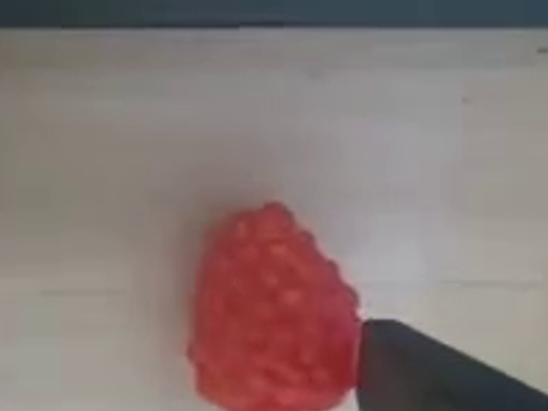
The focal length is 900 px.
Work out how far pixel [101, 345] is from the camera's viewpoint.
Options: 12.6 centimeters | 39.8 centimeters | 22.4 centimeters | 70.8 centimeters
12.6 centimeters

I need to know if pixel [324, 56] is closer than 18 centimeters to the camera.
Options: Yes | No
Yes

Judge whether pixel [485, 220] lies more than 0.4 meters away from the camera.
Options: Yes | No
No

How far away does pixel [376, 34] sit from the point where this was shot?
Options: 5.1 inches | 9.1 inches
5.1 inches

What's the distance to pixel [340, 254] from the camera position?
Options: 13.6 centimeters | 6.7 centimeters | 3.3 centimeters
13.6 centimeters

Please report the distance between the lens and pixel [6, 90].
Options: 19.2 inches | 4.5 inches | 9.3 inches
4.5 inches

